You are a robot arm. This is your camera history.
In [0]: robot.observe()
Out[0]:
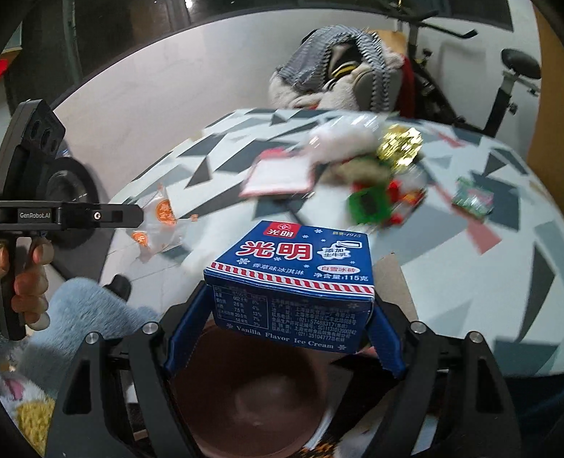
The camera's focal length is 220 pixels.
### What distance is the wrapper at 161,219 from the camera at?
About 16.2 cm

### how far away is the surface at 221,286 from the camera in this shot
About 10.2 cm

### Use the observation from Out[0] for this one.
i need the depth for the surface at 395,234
About 21.4 cm

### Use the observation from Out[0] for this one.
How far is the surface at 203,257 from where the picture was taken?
About 24.6 cm

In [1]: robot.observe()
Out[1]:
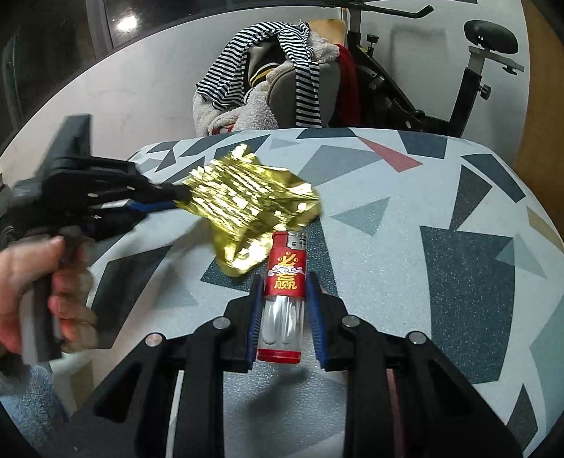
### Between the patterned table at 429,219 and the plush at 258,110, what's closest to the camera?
The patterned table

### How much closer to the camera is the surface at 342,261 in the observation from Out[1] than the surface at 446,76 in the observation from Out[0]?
63.0 cm

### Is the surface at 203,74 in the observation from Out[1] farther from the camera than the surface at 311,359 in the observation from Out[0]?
Yes

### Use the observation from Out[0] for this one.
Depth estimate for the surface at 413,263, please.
About 18.5 cm

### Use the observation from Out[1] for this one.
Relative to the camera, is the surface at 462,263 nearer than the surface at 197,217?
Yes

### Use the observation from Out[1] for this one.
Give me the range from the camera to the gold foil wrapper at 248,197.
About 20.6 cm

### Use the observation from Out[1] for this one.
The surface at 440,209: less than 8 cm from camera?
No

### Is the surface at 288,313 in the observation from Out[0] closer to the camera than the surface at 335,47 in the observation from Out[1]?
Yes

